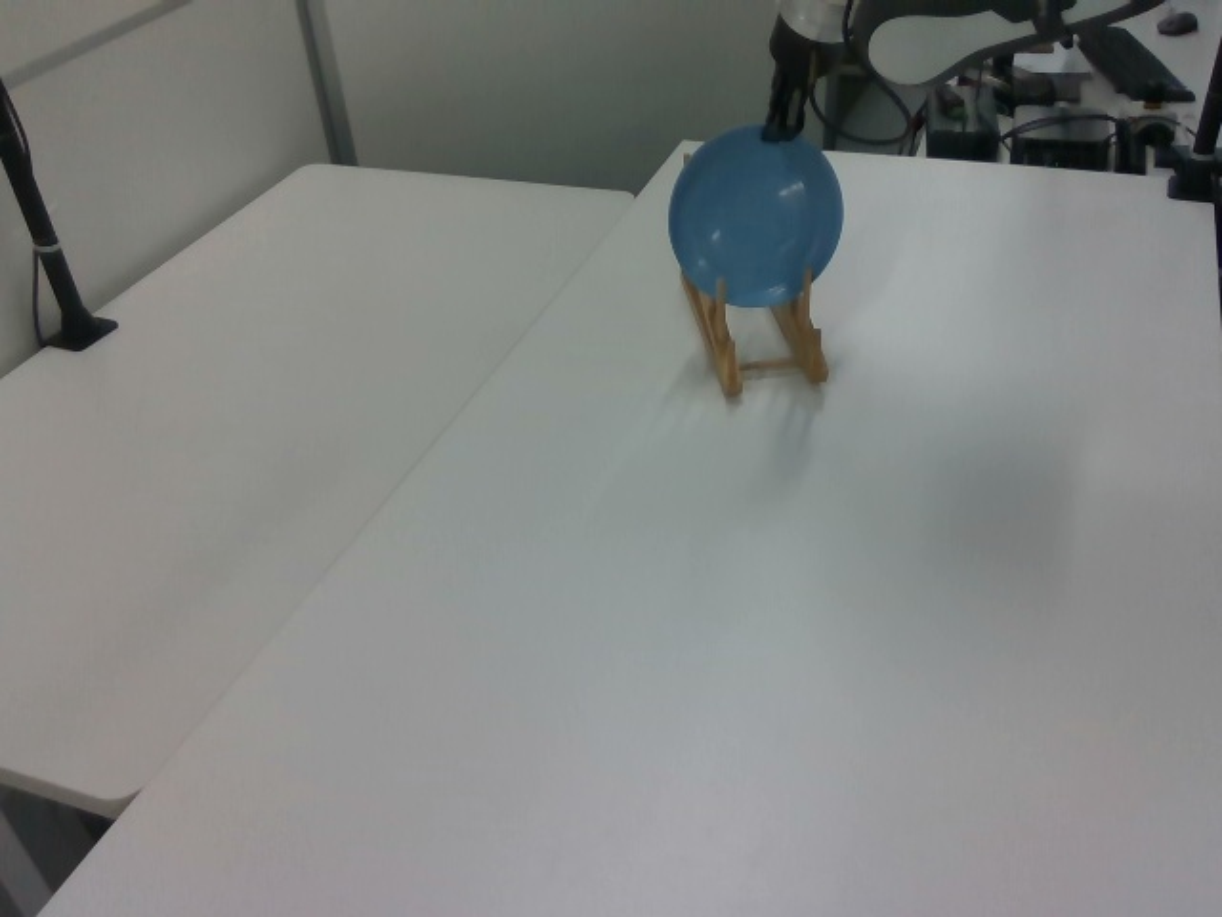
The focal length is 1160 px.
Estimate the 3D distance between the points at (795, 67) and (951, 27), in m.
0.229
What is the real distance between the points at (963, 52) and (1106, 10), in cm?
11.1
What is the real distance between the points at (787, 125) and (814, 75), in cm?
5.6
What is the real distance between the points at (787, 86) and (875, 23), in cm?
21.3
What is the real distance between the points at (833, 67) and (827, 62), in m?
0.019
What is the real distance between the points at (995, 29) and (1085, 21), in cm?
6.7
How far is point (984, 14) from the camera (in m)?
0.934
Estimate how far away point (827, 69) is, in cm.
115.9
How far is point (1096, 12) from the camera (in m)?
0.907
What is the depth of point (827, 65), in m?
1.152
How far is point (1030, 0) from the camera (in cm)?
91.5
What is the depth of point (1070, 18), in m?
0.917
